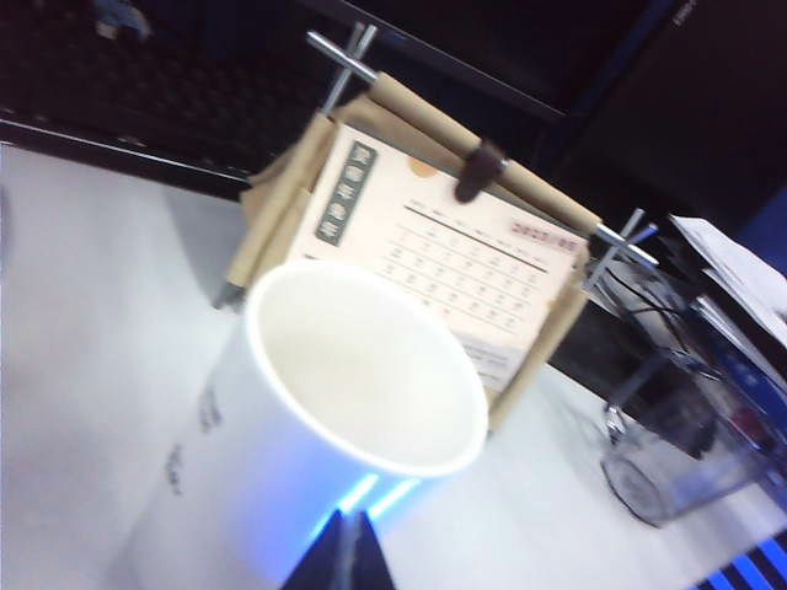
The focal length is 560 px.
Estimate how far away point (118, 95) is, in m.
0.366
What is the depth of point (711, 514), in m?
0.471
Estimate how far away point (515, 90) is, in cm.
61.2
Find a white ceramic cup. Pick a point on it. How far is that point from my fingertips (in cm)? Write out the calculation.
Where the fingertips would meet: at (349, 520), depth: about 9.5 cm
White ceramic cup: at (342, 402), depth: about 22.5 cm
Forward = object depth - fingertip depth = 22.5 - 9.5 = 13.0 cm
Right of the fingertips: about -1.6 cm
Down from the fingertips: about 0.5 cm
Total distance = sqrt(forward^2 + right^2 + down^2) = sqrt(13.0^2 + (-1.6)^2 + 0.5^2) = 13.1 cm
